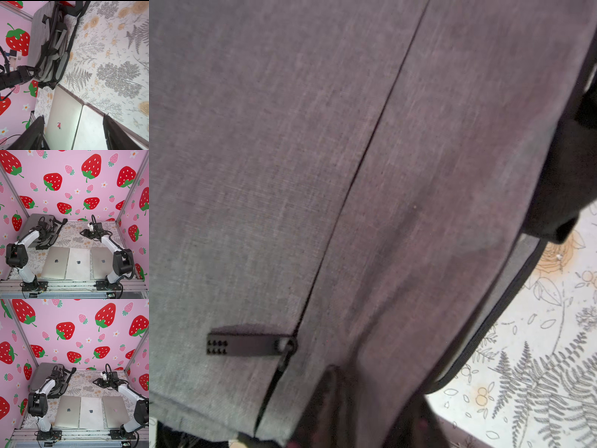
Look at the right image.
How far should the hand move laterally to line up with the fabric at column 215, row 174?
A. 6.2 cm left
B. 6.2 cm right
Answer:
A. 6.2 cm left
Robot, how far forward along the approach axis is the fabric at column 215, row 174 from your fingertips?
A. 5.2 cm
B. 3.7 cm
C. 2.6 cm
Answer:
B. 3.7 cm
